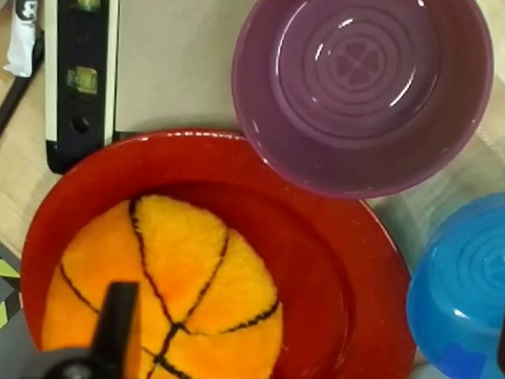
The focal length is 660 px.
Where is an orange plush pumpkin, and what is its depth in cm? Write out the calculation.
Pixel: (160, 243)
Opposite edges: (64, 251), (280, 353)
Size in the image = √((280 − 64)² + (353 − 251)²) = 239 px
Real size ≈ 13.7 cm
Depth = focal length × real size / size in the image = 660 × 13.7 / 239 = 37.8 cm
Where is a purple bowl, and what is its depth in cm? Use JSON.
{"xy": [363, 55], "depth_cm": 34.7}
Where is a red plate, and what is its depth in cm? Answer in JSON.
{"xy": [320, 238], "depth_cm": 40.1}
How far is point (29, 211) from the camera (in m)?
0.450
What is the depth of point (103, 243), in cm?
36.0
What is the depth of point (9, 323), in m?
1.890
